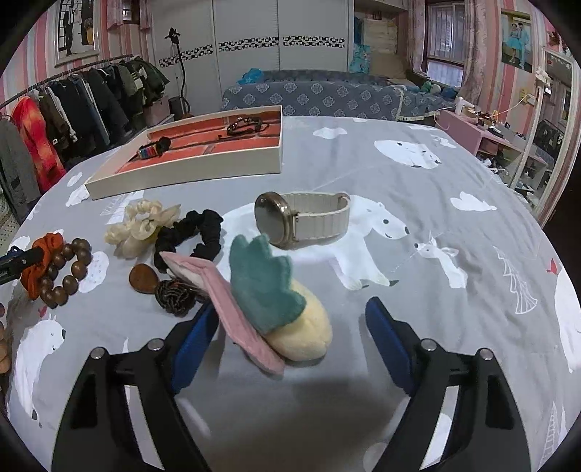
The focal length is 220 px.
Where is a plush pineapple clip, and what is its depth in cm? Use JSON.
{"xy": [287, 312], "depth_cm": 7.6}
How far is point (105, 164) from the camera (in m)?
0.295
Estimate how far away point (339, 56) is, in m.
2.482
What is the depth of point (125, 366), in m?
0.055
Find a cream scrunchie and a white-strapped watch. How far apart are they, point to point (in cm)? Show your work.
Cream scrunchie: at (142, 225), depth ≈ 15.6 cm
White-strapped watch: at (301, 218), depth ≈ 16.2 cm
Gap across the image ≈ 13.1 cm
Depth gap = 16.2 - 15.6 = 0.6 cm
Total distance = sqrt(gap across the image^2 + depth gap^2) = sqrt(13.1^2 + 0.6^2) = 13.1 cm
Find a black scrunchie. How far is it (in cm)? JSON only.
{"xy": [193, 232], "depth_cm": 19.4}
